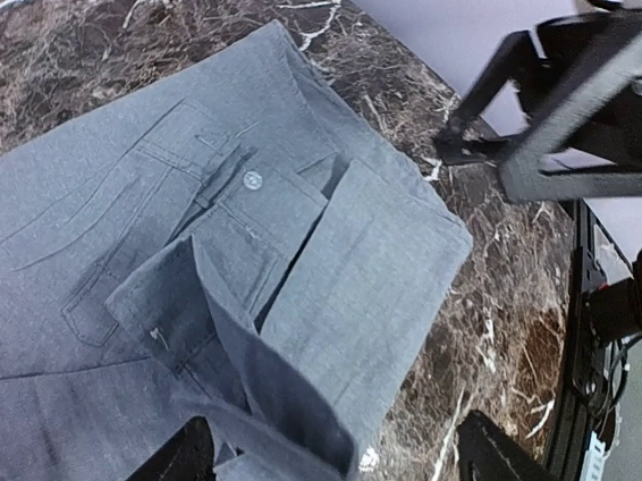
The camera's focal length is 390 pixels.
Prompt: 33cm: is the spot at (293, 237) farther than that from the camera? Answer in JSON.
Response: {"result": false}

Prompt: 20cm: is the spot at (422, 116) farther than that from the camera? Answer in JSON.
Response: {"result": true}

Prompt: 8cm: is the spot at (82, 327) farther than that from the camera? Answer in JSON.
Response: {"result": true}

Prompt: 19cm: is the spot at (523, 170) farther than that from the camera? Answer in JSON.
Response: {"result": false}

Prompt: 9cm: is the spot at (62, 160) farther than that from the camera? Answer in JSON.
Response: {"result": true}

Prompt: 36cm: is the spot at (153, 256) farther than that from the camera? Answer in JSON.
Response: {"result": false}

